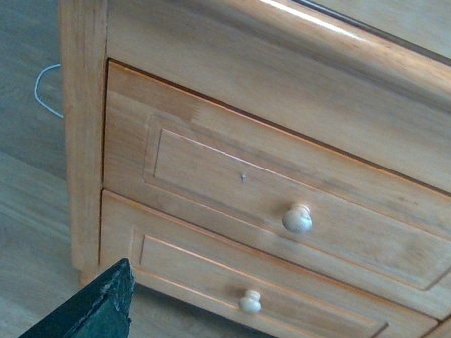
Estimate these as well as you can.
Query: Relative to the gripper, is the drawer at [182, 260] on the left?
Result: yes
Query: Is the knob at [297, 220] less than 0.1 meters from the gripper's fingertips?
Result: no
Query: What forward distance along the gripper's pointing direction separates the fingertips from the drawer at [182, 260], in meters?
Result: 0.261 meters
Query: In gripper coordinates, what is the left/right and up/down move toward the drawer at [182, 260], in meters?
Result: left by 0.092 meters / down by 0.229 meters
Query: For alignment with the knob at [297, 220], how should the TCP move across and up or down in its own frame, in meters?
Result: right by 0.025 meters / down by 0.125 meters
